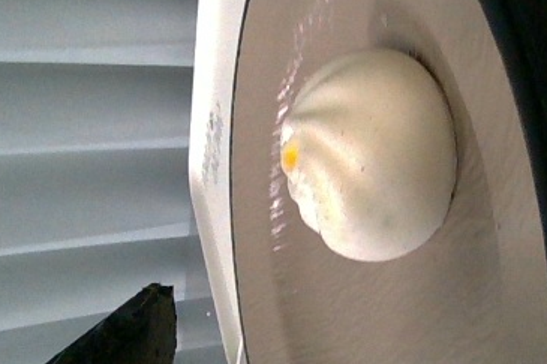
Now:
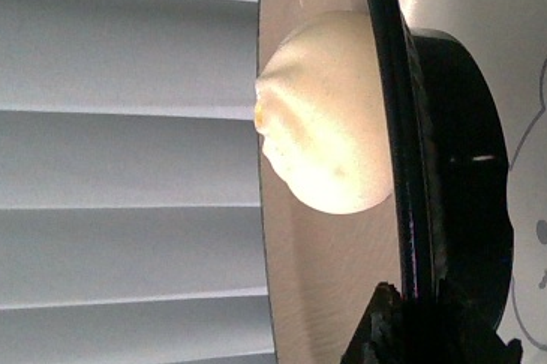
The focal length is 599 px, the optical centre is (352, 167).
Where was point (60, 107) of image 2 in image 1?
out of view
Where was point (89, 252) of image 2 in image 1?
out of view
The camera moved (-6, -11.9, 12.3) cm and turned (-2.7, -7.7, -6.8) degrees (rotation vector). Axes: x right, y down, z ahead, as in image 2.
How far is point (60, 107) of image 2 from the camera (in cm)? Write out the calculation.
In image 1: out of view, so can't triangulate
Depth ≈ 43.7 cm
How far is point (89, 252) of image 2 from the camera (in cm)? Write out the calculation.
In image 1: out of view, so can't triangulate
Depth ≈ 60.2 cm
